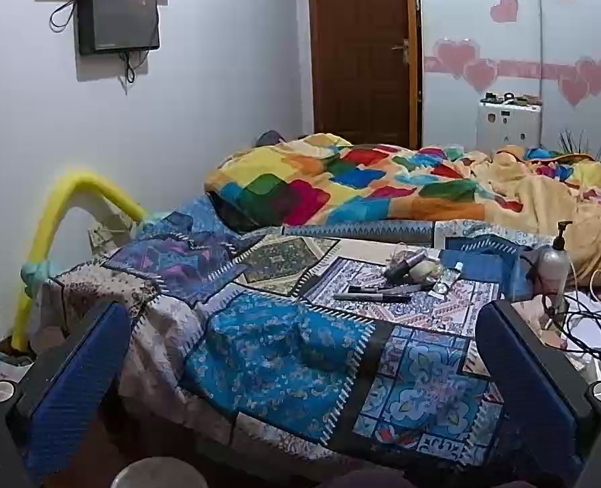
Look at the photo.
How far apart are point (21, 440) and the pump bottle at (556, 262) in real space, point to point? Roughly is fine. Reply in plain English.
A string stretched from point (21, 440) to the pump bottle at (556, 262) would measure 86 cm.
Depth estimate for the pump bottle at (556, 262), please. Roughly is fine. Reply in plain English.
From where the picture was taken, the pump bottle at (556, 262) is about 72 cm away.
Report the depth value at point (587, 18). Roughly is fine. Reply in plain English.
The z-distance from the camera to point (587, 18) is 176 cm.
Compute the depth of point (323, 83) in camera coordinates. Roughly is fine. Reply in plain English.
Looking through the camera, point (323, 83) is about 317 cm away.
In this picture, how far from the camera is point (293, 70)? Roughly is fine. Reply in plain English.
Point (293, 70) is at a depth of 305 cm.
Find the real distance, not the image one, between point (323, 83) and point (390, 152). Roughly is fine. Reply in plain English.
The straight-line distance between point (323, 83) and point (390, 152) is 195 cm.
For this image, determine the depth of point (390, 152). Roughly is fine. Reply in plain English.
The distance from the camera to point (390, 152) comes out to 148 cm.
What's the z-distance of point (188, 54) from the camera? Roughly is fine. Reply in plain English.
The camera is separated from point (188, 54) by 187 cm.
